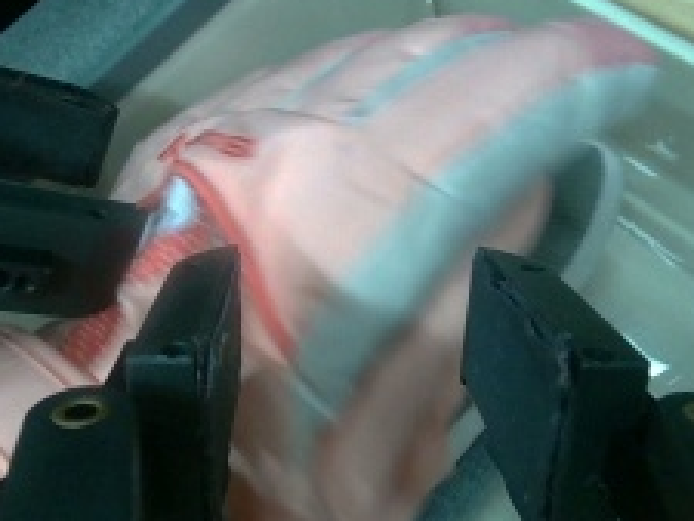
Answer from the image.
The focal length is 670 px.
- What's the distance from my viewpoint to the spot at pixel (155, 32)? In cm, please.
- 18.5 cm
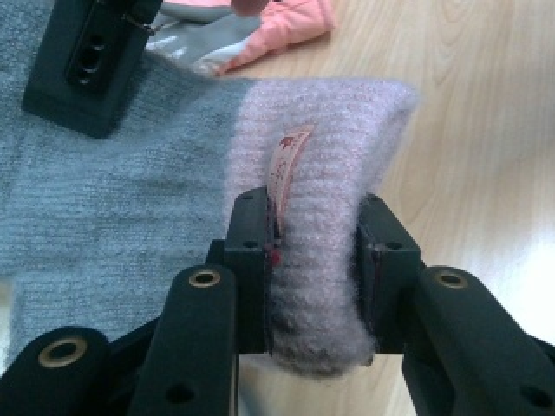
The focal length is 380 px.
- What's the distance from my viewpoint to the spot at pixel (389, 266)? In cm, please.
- 7.4 cm
